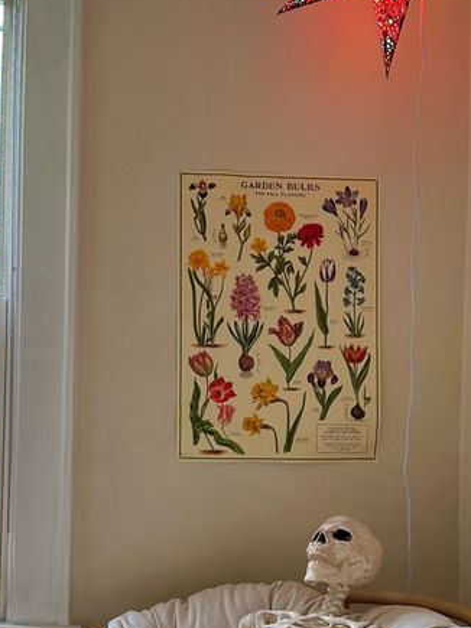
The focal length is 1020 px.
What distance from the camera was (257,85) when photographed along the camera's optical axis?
9.22 ft

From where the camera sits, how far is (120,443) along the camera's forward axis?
2.65 meters

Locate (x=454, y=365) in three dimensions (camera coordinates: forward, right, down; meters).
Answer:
(2.80, 0.60, 0.14)

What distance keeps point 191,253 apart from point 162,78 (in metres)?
0.47

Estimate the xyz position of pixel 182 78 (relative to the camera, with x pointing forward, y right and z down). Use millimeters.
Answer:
(2799, -141, -618)

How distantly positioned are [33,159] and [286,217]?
0.68m

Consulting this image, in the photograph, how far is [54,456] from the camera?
8.55 ft

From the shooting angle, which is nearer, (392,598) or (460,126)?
(392,598)

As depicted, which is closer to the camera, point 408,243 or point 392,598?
point 392,598

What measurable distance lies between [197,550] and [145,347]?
56 centimetres

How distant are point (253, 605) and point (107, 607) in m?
0.45

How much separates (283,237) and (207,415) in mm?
515

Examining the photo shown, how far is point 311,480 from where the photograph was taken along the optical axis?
8.83 ft

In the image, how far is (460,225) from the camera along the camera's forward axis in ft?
9.35

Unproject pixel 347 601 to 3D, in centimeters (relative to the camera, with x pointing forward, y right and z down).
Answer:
(237, 27, 69)

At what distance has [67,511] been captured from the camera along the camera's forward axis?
2591mm

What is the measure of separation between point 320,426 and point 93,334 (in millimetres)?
649

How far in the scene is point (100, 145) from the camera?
9.03 feet

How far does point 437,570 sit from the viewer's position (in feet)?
8.86

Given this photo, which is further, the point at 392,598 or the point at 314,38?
the point at 314,38

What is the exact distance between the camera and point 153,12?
9.25ft
